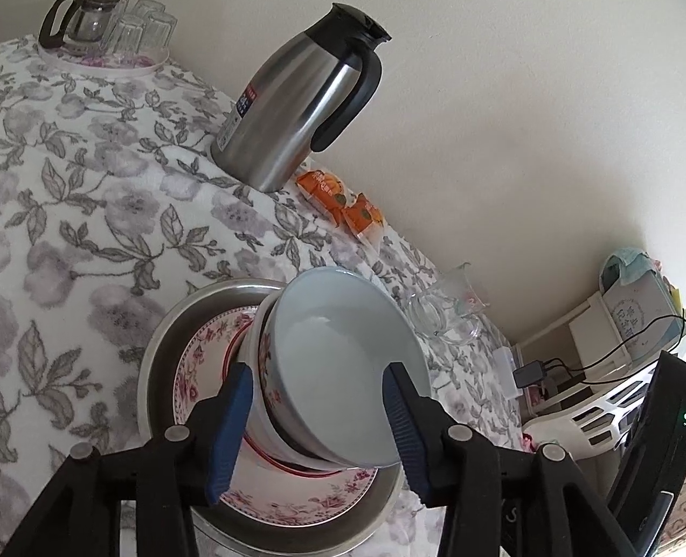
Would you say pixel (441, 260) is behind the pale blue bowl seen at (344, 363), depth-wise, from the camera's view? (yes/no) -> yes
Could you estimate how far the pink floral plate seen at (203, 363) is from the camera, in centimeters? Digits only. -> 22.3
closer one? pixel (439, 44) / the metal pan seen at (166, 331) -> metal pan seen at (166, 331)
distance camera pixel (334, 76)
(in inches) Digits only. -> 13.2
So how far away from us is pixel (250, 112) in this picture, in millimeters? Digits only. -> 358
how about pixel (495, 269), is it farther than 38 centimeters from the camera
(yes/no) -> yes
